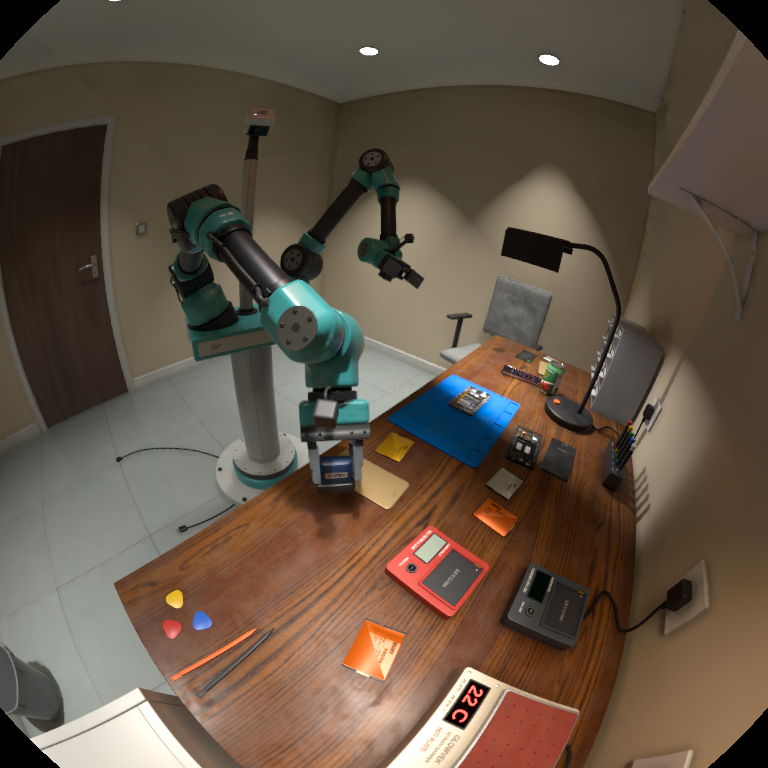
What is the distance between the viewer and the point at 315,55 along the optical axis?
1.155m

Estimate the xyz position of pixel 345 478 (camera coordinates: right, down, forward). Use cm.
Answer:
(-5.6, 13.8, 42.6)

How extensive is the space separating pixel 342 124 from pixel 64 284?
8.980ft

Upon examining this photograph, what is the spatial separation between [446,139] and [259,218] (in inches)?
65.06

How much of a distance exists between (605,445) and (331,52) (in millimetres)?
2648

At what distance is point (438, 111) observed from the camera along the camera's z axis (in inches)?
65.69

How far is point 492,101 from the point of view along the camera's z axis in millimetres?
1413

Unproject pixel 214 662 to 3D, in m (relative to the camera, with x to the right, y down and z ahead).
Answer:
(-0.207, 0.340, 0.214)

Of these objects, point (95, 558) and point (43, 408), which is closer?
point (95, 558)

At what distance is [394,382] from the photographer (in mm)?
2413

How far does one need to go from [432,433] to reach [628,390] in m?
0.699

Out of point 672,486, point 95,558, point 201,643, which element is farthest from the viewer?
point 95,558

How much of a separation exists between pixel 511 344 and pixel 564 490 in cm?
90.0

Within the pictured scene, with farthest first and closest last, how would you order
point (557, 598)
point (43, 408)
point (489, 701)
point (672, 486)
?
point (43, 408), point (672, 486), point (557, 598), point (489, 701)

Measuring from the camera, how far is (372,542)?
0.424 m

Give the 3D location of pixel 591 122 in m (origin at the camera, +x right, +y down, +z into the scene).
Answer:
(1.359, -1.712, 1.105)

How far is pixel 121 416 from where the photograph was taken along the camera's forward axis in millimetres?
1540

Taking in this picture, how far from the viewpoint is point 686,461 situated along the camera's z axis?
1.208ft

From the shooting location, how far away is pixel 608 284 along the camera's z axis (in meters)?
1.515

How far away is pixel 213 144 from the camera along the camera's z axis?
1493mm

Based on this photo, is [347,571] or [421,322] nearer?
[347,571]

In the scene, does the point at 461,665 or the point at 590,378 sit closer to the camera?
the point at 461,665

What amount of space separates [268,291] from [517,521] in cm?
53.9
